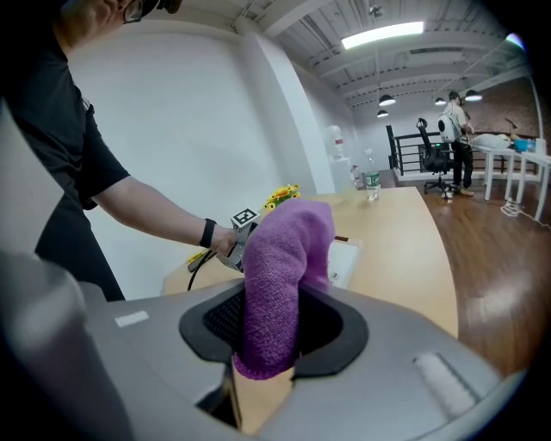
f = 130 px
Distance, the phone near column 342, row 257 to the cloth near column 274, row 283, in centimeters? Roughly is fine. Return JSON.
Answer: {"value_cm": 24}
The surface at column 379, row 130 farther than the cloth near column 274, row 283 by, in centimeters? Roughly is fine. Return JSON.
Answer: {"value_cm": 349}
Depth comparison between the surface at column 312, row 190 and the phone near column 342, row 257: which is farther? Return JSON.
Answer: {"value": "surface at column 312, row 190"}
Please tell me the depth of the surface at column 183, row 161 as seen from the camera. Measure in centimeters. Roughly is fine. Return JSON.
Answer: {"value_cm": 65}
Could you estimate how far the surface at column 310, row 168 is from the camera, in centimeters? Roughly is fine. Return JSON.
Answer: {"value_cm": 117}
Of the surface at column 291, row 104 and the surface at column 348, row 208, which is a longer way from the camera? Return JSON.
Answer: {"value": "surface at column 291, row 104"}
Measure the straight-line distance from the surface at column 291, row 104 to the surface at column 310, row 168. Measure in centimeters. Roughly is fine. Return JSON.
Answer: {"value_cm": 64}
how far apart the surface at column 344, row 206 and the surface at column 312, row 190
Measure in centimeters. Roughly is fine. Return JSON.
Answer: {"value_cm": 70}
